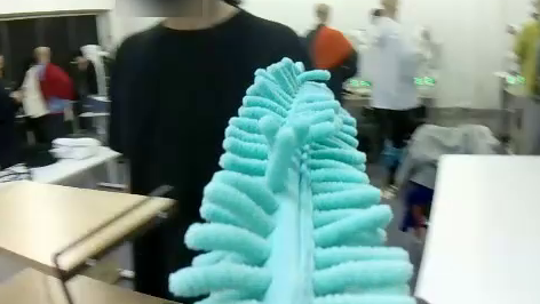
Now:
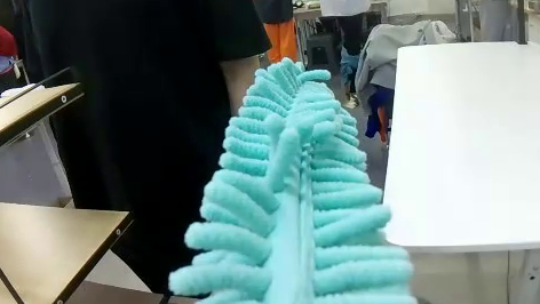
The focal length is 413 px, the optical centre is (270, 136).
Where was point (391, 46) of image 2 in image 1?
[435, 146]
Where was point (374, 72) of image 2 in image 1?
[416, 171]
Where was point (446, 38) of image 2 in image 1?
[488, 144]
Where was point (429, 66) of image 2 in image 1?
[469, 179]
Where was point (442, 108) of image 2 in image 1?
[475, 224]
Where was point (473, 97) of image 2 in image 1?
[504, 215]
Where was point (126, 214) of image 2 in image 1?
out of view
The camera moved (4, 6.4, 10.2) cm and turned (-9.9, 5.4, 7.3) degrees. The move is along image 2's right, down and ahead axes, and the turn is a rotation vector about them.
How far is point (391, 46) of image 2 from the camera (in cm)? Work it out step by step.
Same point in image 1: (435, 146)
Lens distortion: too large to triangulate
Estimated depth ≈ 213.8 cm
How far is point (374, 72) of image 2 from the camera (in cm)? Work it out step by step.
Same point in image 1: (416, 171)
Lens distortion: too large to triangulate
Estimated depth ≈ 222.1 cm
